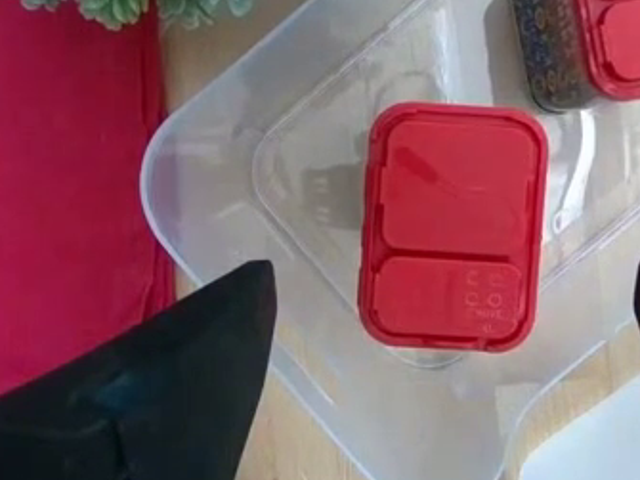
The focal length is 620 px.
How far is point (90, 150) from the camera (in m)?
0.241
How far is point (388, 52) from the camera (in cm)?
25.1
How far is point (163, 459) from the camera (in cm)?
6.6
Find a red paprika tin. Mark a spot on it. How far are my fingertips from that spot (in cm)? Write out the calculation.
Where the fingertips would meet: at (459, 282), depth ~ 10.9 cm
Red paprika tin: at (453, 196), depth ~ 16.5 cm
Forward = object depth - fingertip depth = 16.5 - 10.9 = 5.6 cm
Right of the fingertips ~ 0.4 cm
Down from the fingertips ~ -1.3 cm
Distance = sqrt(forward**2 + right**2 + down**2) = sqrt(5.6**2 + 0.4**2 + (-1.3)**2) = 5.8 cm
